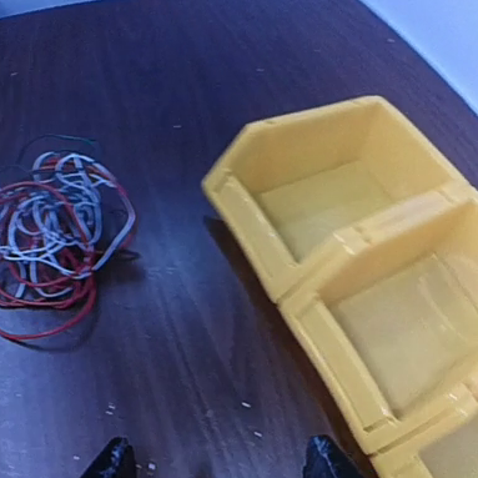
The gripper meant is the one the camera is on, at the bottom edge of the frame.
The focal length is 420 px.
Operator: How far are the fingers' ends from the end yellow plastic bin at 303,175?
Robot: 331 mm
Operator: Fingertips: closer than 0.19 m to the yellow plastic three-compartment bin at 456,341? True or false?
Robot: False
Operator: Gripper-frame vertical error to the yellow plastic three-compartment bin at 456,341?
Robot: Down: 115 mm
